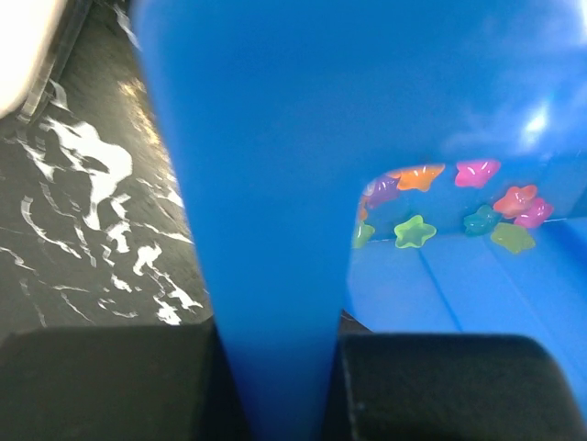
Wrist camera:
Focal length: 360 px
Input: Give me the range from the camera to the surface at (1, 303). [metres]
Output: 0.200 m
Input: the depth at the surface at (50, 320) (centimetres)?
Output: 21.3 cm
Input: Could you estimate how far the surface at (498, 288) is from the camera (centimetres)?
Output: 17.2 cm
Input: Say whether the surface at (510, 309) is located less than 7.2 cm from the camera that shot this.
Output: no
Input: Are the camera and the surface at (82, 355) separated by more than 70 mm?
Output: no
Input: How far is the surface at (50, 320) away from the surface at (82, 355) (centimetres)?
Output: 22.6 cm
